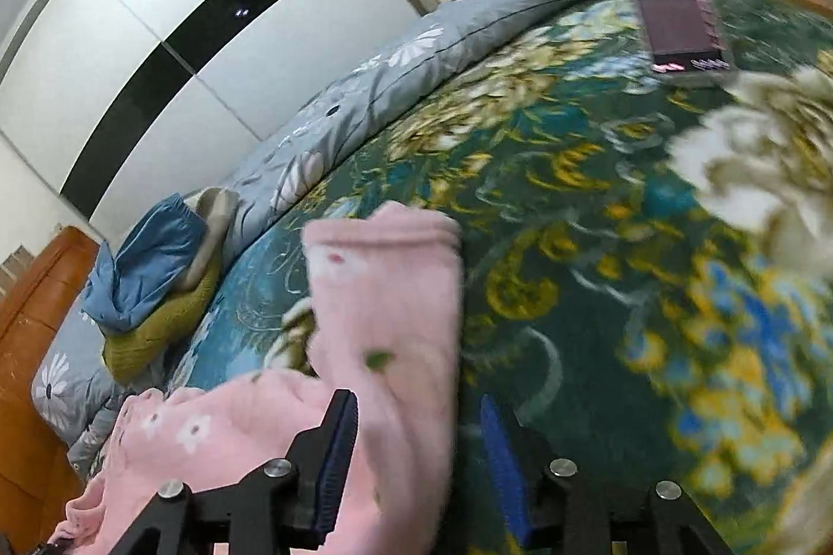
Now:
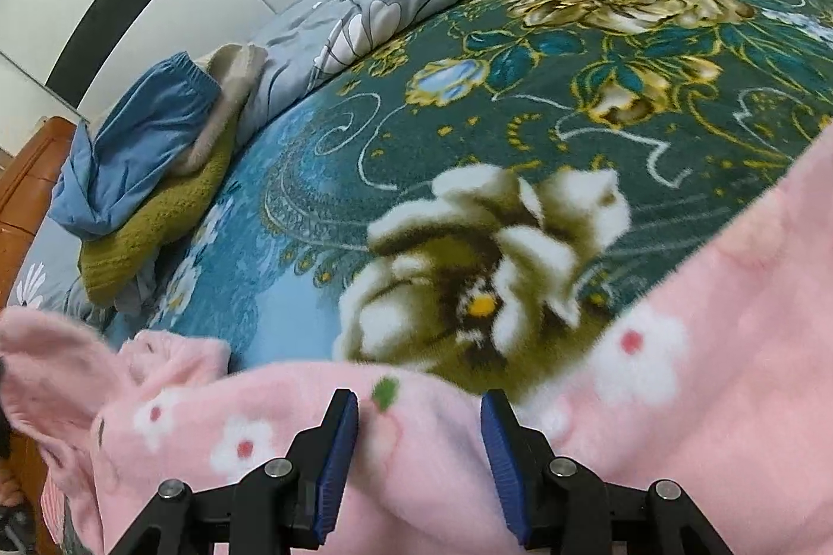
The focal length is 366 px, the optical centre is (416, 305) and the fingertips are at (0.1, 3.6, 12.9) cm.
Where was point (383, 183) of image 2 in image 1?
[295, 290]
